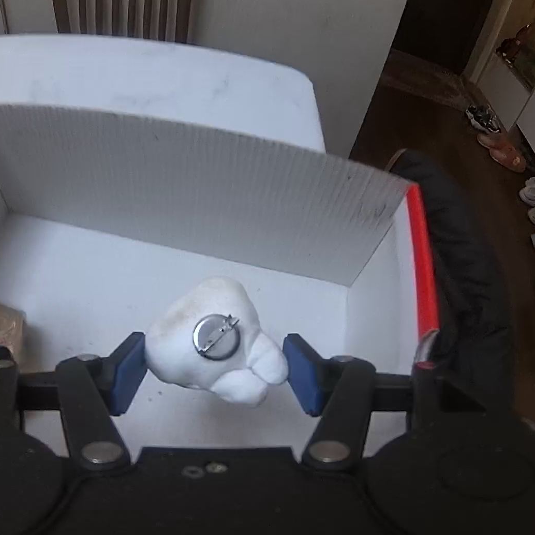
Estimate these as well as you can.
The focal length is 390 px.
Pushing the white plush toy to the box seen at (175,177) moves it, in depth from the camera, farther
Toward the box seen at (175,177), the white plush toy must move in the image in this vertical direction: up.
